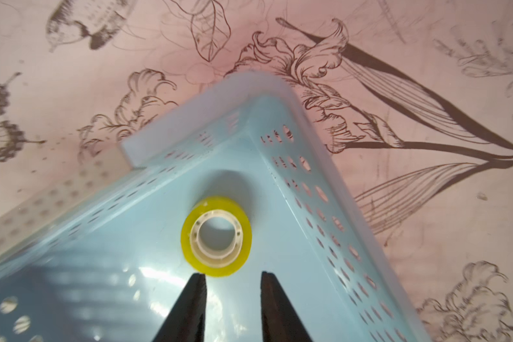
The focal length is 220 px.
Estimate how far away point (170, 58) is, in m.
0.160
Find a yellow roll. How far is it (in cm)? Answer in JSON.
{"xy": [214, 262], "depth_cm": 14.9}
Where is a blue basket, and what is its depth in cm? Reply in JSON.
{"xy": [95, 286], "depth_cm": 16.4}
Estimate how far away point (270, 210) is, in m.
0.167
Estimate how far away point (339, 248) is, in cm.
11.6
